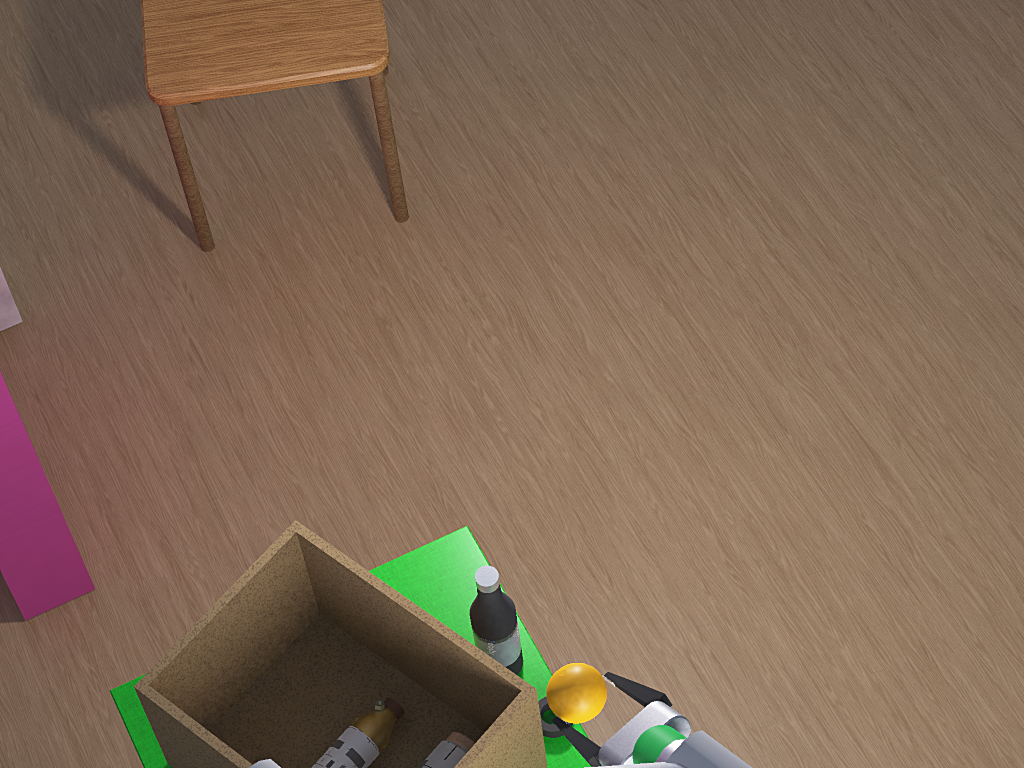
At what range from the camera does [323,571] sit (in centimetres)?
314.8

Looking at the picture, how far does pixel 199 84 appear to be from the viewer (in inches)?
169.94

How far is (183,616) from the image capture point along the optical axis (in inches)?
166.82

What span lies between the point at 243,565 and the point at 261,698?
1.08 meters

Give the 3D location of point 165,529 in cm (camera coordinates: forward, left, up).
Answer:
(434.0, 62.0, -26.1)

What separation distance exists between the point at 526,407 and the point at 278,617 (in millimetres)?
1308

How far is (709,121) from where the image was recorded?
4780 mm

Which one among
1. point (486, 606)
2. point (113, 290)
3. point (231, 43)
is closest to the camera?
point (486, 606)

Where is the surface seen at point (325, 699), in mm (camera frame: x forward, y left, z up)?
(3214, 247, -418)

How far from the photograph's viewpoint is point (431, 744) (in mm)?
3166

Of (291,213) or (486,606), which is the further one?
(291,213)

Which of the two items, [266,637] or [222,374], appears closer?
[266,637]

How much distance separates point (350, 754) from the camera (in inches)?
122.43

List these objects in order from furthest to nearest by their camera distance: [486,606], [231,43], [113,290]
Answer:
[113,290], [231,43], [486,606]

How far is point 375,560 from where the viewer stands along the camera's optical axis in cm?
427.2

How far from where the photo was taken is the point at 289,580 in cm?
316.4

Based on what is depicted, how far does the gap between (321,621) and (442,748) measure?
292 mm

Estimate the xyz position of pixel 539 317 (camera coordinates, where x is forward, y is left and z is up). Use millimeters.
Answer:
(4543, -52, 125)

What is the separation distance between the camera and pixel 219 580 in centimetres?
427.3

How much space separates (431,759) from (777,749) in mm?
1082

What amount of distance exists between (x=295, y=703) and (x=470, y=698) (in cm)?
25.6

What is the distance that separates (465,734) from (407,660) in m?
0.12

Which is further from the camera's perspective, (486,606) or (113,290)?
(113,290)
